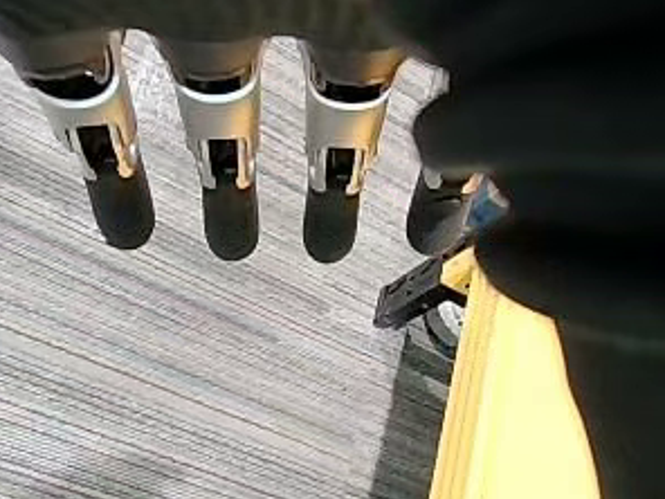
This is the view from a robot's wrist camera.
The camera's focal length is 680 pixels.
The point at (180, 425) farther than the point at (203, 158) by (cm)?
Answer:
44.5cm.
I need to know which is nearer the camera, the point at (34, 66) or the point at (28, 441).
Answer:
The point at (34, 66).
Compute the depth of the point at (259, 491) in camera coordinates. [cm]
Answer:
61.2cm.
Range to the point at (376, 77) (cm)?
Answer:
11.8cm.
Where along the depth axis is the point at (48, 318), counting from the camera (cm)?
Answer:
58.3cm.
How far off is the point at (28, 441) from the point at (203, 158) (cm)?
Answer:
47.5cm.
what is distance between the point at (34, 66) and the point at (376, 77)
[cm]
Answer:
5.4cm.
